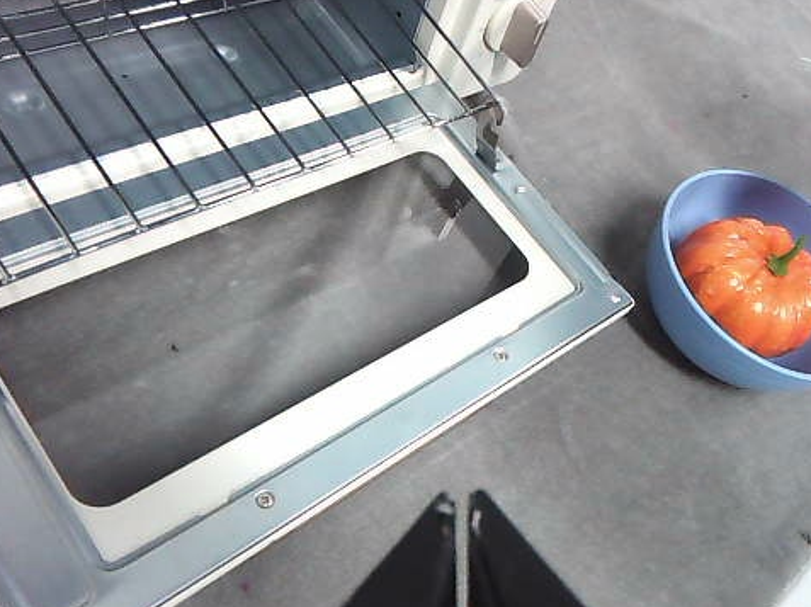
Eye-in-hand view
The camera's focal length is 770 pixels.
**Question:** Ignoring the half of the frame that the orange pumpkin is in, which half remains to look at, left or right?
**Answer:** left

**Question:** Should the camera pan left to bring the orange pumpkin to the centre of the shot?
**Answer:** no

